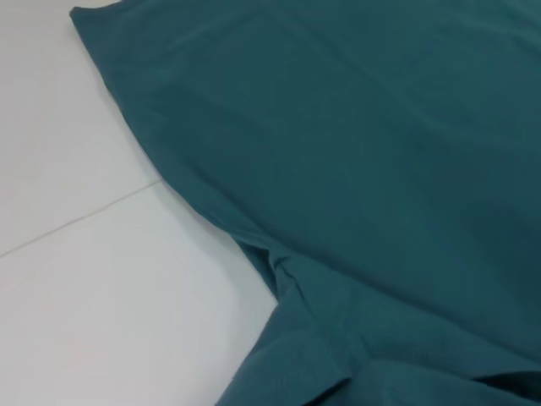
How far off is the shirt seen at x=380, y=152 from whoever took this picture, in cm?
Approx. 32.9 cm.
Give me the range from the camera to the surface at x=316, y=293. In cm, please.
Approx. 27.0 cm.
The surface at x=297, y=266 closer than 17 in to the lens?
Yes.
